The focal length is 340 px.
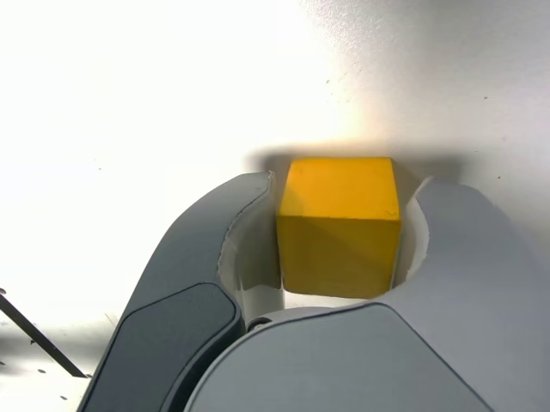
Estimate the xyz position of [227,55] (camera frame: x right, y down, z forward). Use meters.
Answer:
(-0.016, -0.055, 0.121)

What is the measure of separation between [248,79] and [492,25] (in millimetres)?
80

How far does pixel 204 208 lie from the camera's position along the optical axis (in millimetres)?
98

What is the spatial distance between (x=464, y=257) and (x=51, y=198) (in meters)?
0.20

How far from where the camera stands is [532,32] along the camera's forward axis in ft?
0.33

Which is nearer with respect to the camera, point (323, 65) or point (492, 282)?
point (492, 282)

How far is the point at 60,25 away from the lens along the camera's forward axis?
127mm

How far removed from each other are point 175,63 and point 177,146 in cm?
3.7

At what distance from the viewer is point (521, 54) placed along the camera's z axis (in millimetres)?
104

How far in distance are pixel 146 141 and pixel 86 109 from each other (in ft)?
0.10

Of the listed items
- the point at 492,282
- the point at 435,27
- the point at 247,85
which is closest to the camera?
the point at 492,282

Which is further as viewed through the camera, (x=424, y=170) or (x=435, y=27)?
(x=424, y=170)

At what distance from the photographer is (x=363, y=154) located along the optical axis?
0.442 ft

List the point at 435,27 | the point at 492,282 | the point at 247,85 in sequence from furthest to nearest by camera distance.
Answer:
1. the point at 247,85
2. the point at 435,27
3. the point at 492,282

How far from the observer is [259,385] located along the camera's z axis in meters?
0.05

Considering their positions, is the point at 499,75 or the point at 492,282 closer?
the point at 492,282

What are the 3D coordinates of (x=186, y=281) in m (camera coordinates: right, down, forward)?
(-0.020, 0.017, 0.076)

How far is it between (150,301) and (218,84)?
0.290 ft

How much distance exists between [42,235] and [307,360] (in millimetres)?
220

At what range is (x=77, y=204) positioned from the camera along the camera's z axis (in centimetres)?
18.8

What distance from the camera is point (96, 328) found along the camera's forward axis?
276mm

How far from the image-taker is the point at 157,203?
17.5 cm

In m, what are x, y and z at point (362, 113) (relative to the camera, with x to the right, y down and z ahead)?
(0.033, -0.035, 0.125)
